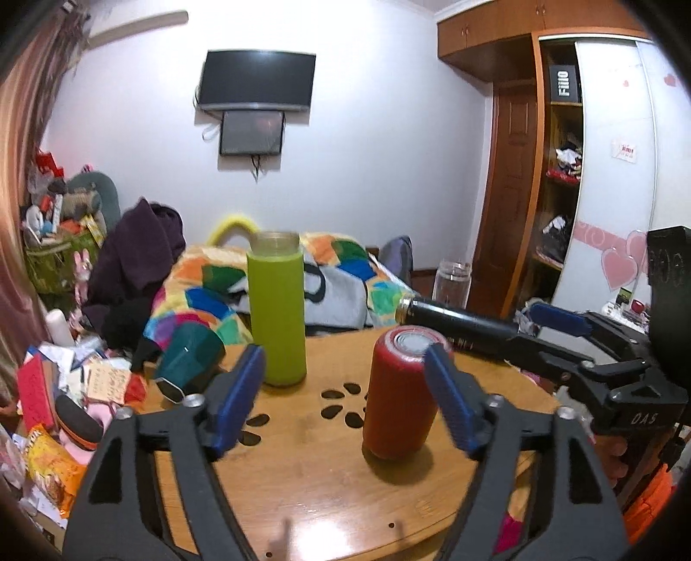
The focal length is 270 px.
### An arrow drawn on the photo from the red cup at <399, 395> to the teal cup at <187, 362> points which way horizontally, right or left?
left

### If the red cup at <399, 395> had been mistakenly moved to exactly where the teal cup at <187, 362> is, which way would it need to go back in the image, left or right?
right

### If you set aside whichever of the teal cup at <187, 362> and the red cup at <399, 395> is farther from the camera, is the teal cup at <187, 362> what remains?
no

### With two side-by-side cameras at this spot, which would have the smaller pixel offset between views: the tall green bottle at <276, 311> or the red cup at <399, 395>?
the tall green bottle

